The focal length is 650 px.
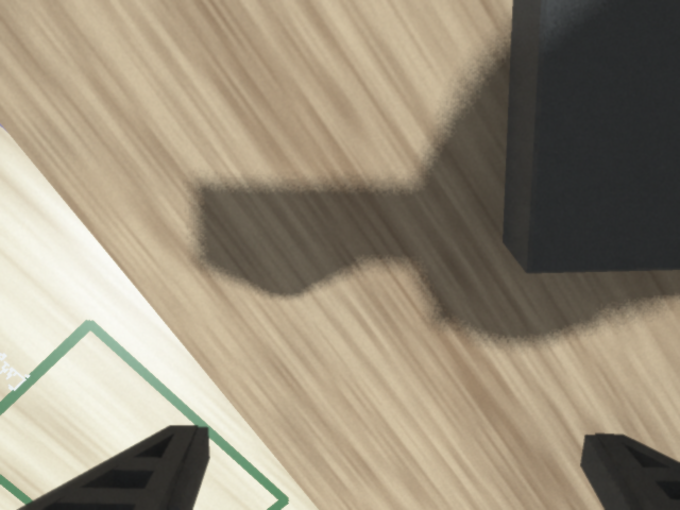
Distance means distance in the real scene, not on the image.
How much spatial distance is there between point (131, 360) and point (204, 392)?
2.0 centimetres

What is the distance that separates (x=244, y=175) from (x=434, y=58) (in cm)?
4.9

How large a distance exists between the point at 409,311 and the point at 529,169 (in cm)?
4.9

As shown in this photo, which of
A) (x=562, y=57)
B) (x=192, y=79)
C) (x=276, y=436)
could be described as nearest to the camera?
(x=562, y=57)

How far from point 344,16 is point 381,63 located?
0.013 meters

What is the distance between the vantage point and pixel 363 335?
160 mm

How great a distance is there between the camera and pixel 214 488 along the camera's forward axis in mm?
176

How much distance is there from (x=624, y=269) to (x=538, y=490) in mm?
74

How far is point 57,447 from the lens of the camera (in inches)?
6.82

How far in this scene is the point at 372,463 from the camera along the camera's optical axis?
0.171 m

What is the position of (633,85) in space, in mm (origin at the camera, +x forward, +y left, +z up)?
(118, -53, 31)

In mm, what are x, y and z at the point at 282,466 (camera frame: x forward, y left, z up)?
(173, 15, -56)

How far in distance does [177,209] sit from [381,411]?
7.2 centimetres

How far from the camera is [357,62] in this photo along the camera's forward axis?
0.463ft

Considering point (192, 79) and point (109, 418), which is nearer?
point (192, 79)

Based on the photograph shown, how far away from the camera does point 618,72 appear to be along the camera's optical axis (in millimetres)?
117

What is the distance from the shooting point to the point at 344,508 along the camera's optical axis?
0.577ft

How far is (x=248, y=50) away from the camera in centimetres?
14.1

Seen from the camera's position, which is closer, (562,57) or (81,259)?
(562,57)

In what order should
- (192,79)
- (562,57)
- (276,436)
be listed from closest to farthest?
(562,57) < (192,79) < (276,436)

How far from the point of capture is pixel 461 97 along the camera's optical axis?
0.143 m

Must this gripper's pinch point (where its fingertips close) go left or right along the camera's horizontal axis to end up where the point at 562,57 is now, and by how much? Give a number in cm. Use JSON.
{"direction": "right", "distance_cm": 3.0}

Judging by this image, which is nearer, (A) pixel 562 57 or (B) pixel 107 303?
(A) pixel 562 57

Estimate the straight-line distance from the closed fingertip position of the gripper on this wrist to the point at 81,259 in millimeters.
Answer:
90

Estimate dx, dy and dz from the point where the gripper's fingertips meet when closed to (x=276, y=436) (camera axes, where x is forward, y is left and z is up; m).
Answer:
(0.055, 0.026, -0.014)

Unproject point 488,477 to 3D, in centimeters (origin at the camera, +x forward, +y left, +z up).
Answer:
(17.2, -3.9, -5.9)
